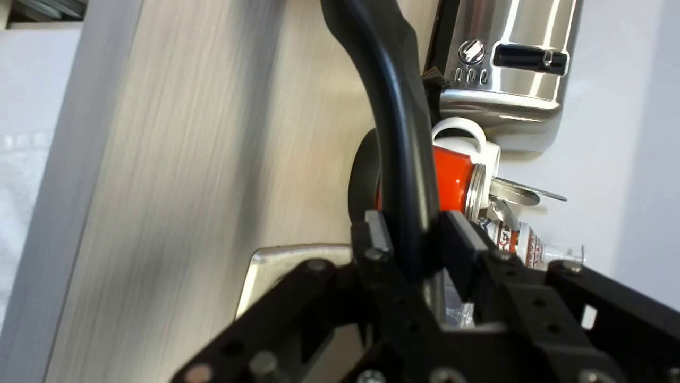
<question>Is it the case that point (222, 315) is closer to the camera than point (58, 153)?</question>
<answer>no</answer>
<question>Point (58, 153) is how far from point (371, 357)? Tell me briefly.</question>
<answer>Straight-line distance, point (371, 357) to point (58, 153): 156 millimetres.</answer>
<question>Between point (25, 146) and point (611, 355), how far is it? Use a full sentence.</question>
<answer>In the real scene, point (611, 355) and point (25, 146) are separated by 283 millimetres, point to point.</answer>
